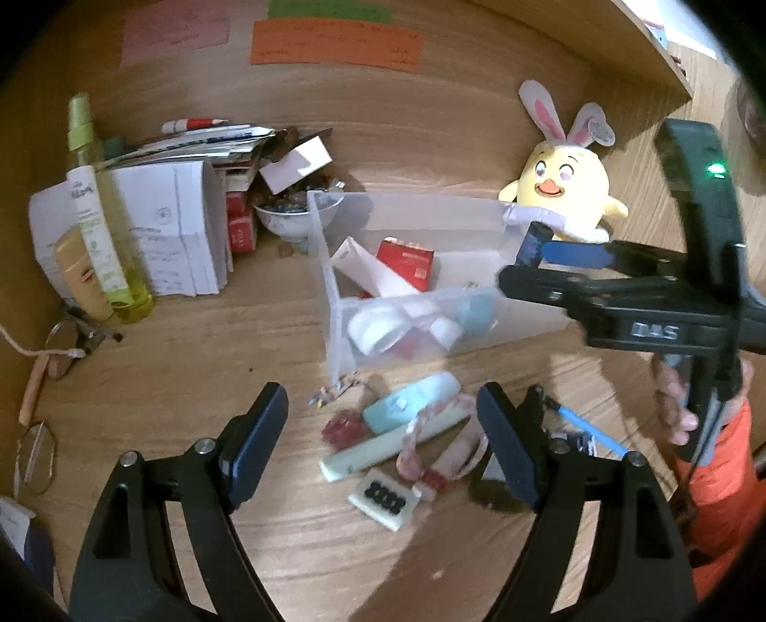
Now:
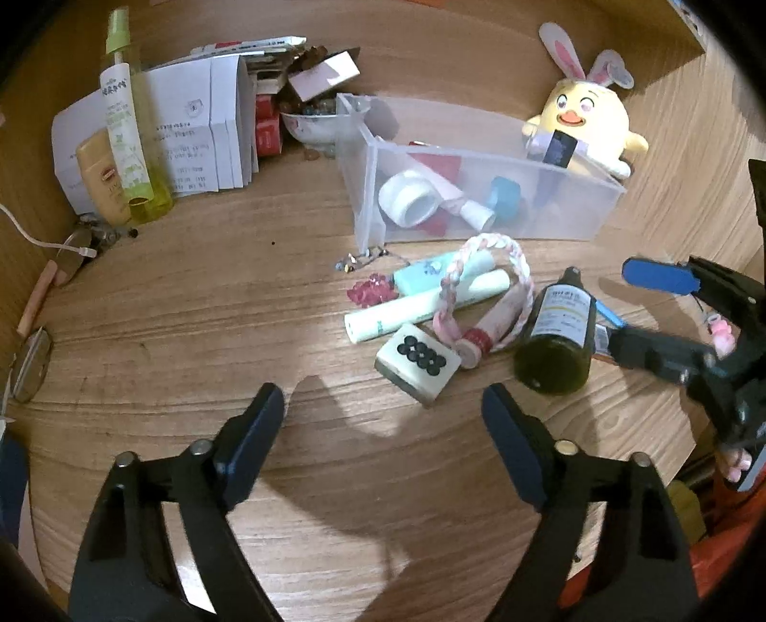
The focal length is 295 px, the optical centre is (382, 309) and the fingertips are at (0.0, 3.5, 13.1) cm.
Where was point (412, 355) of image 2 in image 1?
[377, 498]
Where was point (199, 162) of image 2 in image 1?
[174, 267]
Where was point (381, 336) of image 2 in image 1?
[352, 477]
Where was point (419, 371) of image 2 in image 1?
[383, 510]
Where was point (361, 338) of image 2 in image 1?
[334, 479]
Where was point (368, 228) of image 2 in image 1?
[338, 365]
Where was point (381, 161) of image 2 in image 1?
[346, 314]
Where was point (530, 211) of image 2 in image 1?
[501, 319]
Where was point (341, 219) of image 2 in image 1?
[314, 341]
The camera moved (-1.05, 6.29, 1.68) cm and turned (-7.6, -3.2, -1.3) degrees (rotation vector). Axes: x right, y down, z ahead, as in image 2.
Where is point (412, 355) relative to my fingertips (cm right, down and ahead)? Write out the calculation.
Match in image 1: (377, 498)
Lens distortion: too large to triangulate
Estimated depth ≈ 13.2 cm
Right of the camera = (x - centre x) * depth / focal length = (412 - 382) * 13.2 / 295 = 1.3 cm
Down from the camera = (y - centre y) * depth / focal length = (355 - 309) * 13.2 / 295 = 2.1 cm
Offset = (right, down, depth) - fingertips = (1.3, 2.1, 13.2) - (0.0, 3.5, 13.1) = (1.3, -1.4, 0.1) cm
Would closing now pinch that exact spot? maybe
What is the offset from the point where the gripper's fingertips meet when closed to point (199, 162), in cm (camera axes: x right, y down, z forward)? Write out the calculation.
Match in image 1: (174, 267)
Lens distortion: too large to triangulate
Estimated depth ≈ 20.7 cm
Right of the camera ≈ -16.9 cm
Down from the camera ≈ -13.5 cm
Offset = (right, down, depth) - fingertips = (-16.9, -13.5, 20.7) - (0.0, 3.5, 13.1) = (-16.9, -17.0, 7.6) cm
Would closing now pinch that exact spot? no
